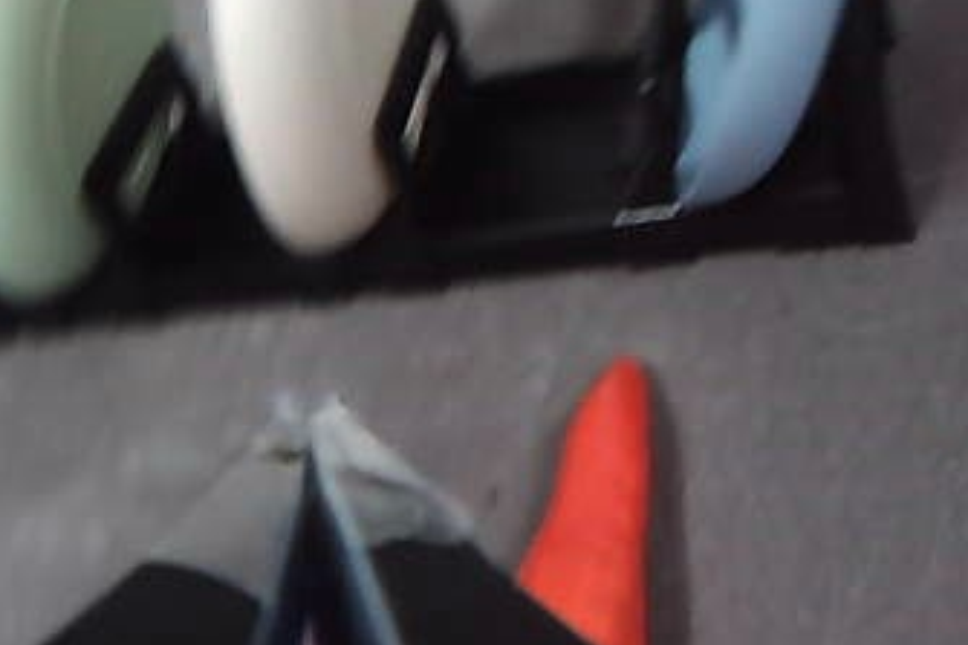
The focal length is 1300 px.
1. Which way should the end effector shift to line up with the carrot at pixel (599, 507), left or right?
Right.
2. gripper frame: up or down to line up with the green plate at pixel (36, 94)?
Down.
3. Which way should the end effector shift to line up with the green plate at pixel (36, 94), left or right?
Left.
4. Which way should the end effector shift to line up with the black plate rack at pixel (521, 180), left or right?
Right.
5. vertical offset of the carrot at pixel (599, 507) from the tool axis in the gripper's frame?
14.4 centimetres down.
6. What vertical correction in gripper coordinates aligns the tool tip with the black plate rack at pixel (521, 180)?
11.4 centimetres down.
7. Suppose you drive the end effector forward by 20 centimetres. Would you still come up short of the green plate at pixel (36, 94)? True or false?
True.
